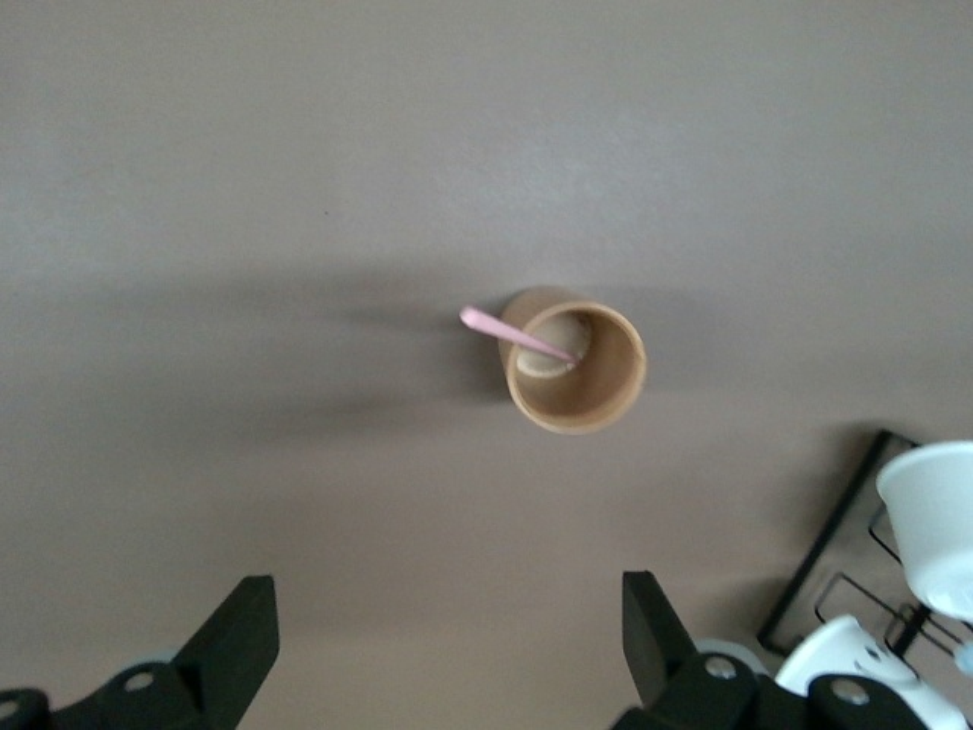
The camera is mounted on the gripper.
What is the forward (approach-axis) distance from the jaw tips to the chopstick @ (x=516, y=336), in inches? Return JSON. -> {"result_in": 6.7}
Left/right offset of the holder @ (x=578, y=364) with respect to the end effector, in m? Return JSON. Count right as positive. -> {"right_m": 0.079}
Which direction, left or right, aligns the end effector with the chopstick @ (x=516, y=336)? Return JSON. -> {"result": "right"}
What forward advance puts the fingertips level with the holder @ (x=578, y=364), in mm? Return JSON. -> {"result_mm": 283}
